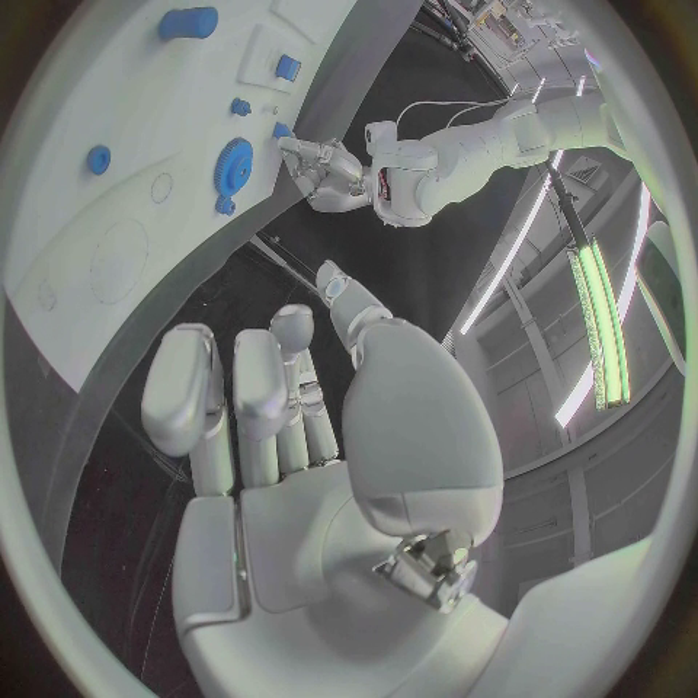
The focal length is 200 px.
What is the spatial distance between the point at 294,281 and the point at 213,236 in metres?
0.668

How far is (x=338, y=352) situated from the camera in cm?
90.0

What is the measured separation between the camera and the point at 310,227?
97.7 centimetres

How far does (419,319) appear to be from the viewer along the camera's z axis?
126.1 centimetres

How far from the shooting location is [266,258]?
0.799 m

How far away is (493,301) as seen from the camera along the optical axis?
2141 millimetres

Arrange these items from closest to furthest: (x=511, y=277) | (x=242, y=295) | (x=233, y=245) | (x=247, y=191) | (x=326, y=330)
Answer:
1. (x=247, y=191)
2. (x=233, y=245)
3. (x=242, y=295)
4. (x=326, y=330)
5. (x=511, y=277)

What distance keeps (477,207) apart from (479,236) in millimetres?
146

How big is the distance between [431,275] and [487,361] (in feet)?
6.252

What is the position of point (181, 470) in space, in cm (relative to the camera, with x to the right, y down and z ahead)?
(-53.0, 32.2, 46.5)

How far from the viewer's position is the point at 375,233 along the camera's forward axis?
3.256ft

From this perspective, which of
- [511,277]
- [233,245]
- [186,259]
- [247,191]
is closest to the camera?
[186,259]

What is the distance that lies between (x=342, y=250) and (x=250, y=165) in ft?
2.971

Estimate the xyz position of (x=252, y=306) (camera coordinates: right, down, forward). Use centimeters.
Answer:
(-37.6, -14.3, 76.4)

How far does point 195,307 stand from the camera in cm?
59.5

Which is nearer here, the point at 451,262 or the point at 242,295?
the point at 242,295

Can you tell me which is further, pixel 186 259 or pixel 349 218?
pixel 349 218

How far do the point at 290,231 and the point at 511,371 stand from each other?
9.194 feet

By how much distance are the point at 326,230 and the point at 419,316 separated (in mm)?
744

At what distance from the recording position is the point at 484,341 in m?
2.261

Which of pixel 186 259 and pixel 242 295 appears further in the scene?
pixel 242 295

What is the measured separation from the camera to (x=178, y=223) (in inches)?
5.71

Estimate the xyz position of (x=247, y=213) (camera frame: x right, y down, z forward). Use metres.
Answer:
(-0.166, -0.192, 0.291)
